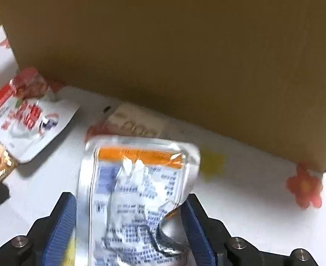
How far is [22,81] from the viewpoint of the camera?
0.554 feet

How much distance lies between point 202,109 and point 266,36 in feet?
0.22

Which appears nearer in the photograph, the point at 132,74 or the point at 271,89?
the point at 271,89

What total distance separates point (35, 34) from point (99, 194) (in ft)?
0.46

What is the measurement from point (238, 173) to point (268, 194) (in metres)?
0.03

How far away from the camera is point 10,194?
0.12 m

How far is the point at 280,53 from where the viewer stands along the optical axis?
9.9 cm

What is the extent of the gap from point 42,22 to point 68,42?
1.10 inches

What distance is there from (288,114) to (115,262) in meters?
0.13

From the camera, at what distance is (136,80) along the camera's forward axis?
0.16m

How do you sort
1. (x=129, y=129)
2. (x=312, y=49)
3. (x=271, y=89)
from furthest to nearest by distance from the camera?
(x=129, y=129) > (x=271, y=89) > (x=312, y=49)

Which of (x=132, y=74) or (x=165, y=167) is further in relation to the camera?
(x=132, y=74)

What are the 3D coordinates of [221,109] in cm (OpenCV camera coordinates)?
(3.8, -1.5, 14.5)

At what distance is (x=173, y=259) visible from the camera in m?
0.10

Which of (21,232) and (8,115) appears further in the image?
(8,115)

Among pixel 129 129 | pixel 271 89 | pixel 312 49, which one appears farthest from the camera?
pixel 129 129

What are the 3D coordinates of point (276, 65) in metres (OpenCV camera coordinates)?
(0.060, -0.035, 0.105)

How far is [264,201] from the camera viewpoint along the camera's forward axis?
0.13 metres

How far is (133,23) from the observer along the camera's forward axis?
0.393 feet

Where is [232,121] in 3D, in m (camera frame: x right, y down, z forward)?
(0.047, -0.008, 0.149)

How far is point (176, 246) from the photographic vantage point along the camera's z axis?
0.351 feet

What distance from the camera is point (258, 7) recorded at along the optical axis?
0.09 meters

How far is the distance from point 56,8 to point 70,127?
0.291ft
